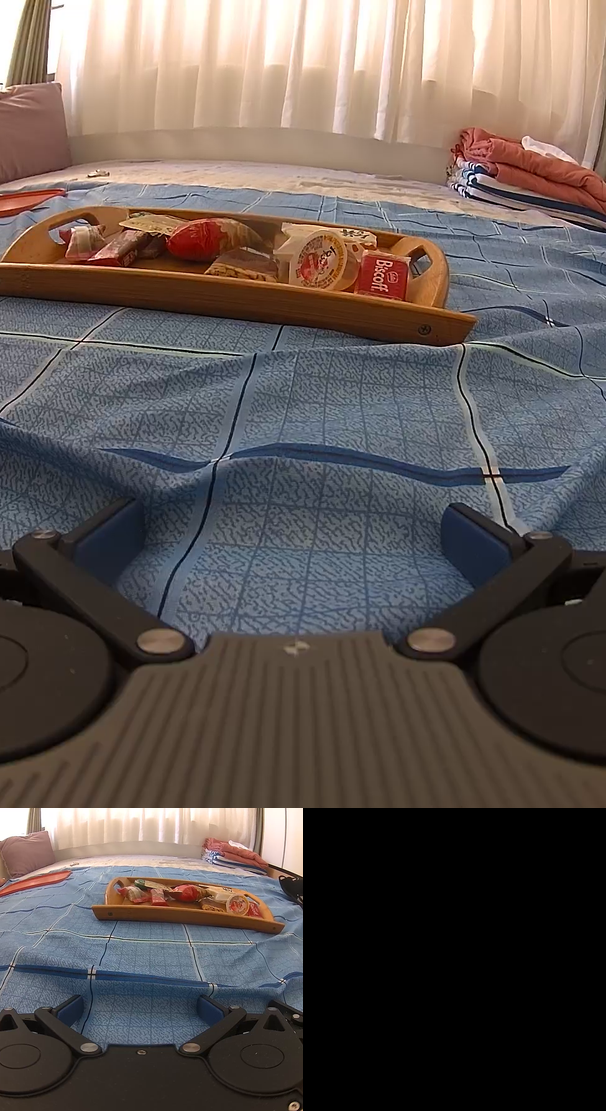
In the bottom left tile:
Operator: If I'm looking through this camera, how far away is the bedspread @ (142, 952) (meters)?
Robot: 0.210
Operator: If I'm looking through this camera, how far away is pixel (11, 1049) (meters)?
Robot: 0.044
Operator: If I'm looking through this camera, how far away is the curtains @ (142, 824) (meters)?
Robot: 1.277
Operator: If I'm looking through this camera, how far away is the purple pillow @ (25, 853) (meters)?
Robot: 0.921
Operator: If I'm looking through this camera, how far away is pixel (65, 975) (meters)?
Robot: 0.151
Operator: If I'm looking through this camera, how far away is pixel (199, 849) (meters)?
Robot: 1.470
